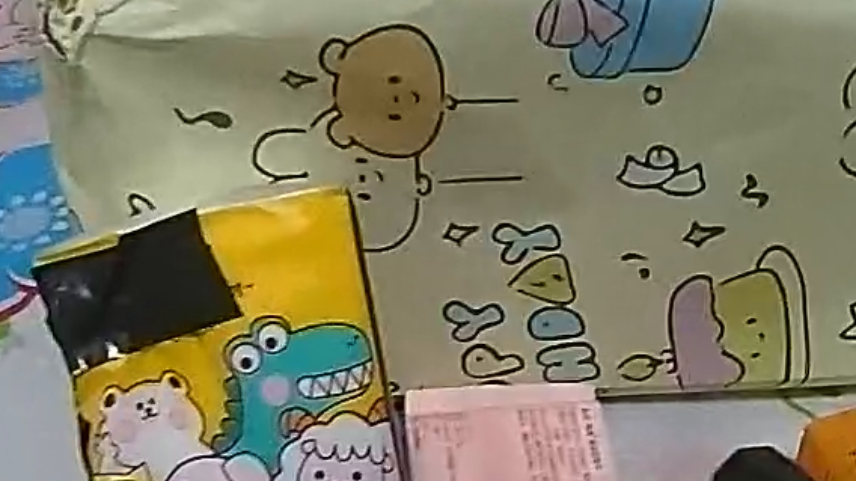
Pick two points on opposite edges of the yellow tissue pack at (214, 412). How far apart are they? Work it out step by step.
Physical size ≈ 5.0 cm
Opposite edges: (79, 440), (386, 377)
Apparent size = √((386 − 79)² + (440 − 377)²) = 313 px
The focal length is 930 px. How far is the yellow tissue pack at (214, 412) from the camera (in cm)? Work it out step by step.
Depth = focal length × physical size / apparent size = 930 × 5.0 / 313 = 14.9 cm
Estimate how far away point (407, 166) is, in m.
0.157
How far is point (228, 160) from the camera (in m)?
0.153
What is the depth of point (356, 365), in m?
0.141
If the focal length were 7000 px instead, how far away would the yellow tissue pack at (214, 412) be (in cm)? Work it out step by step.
Depth = focal length × physical size / apparent size = 7000 × 5.0 / 313 = 111.8 cm
